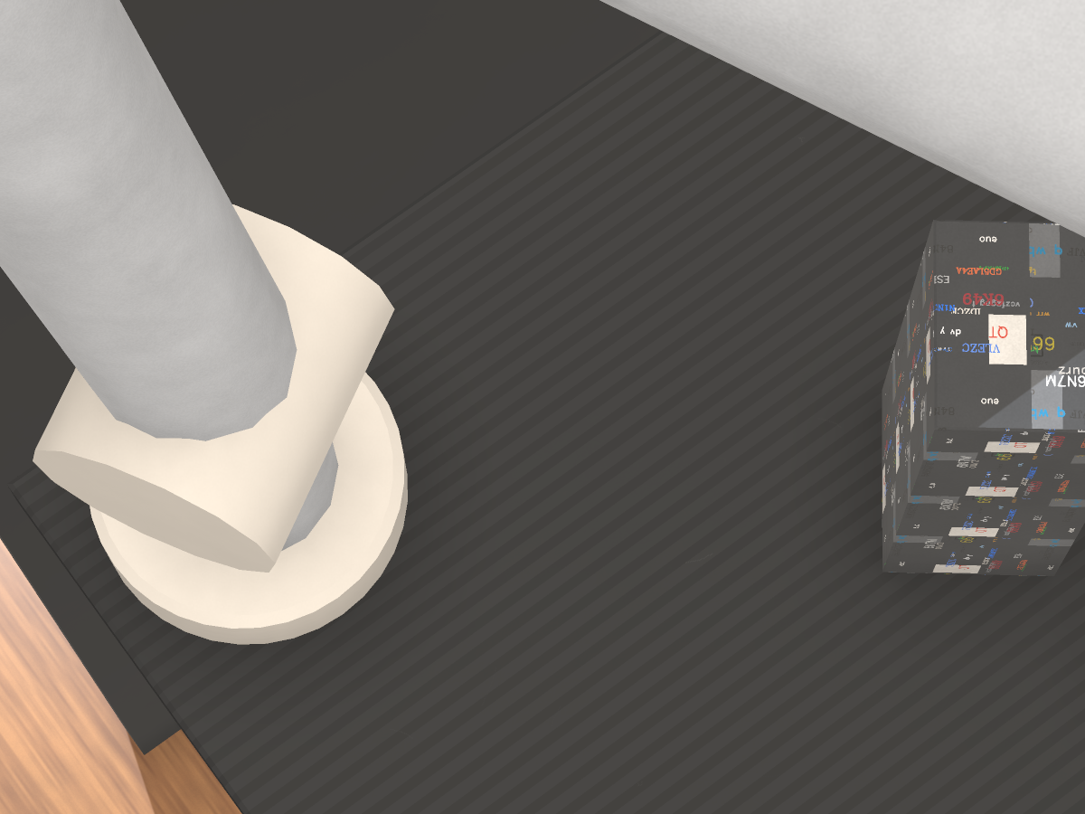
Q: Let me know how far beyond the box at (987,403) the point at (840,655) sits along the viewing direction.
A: I'd say 0.18 meters.
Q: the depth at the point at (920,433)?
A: 1.14 meters from the camera.
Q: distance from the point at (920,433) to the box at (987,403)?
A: I get 0.05 meters.
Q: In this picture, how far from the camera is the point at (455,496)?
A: 1.29 meters or so.
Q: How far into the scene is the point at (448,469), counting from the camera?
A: Around 1.29 meters.
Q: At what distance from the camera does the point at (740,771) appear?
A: I'd estimate 1.26 meters.
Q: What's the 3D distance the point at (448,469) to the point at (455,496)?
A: I get 0.01 meters.
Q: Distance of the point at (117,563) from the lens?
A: Depth: 1.25 meters.
